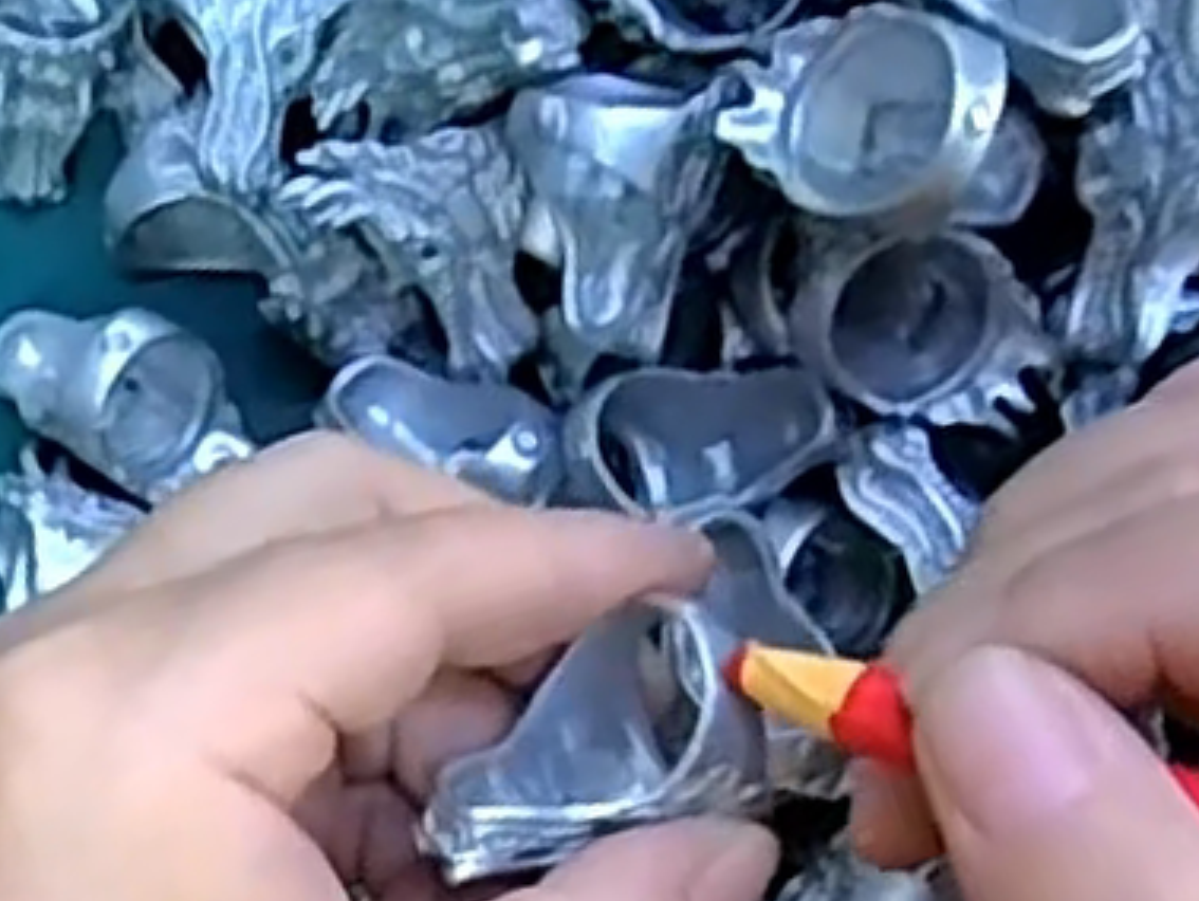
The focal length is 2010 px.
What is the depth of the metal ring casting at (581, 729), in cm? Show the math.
Edges: (421, 829), (756, 729)
Actual span ≈ 3.8 cm
Apparent span = √((756 - 421)² + (829 - 729)²) = 350 px
Distance = focal length · actual span / apparent span = 2010 · 3.8 / 350 = 21.8 cm
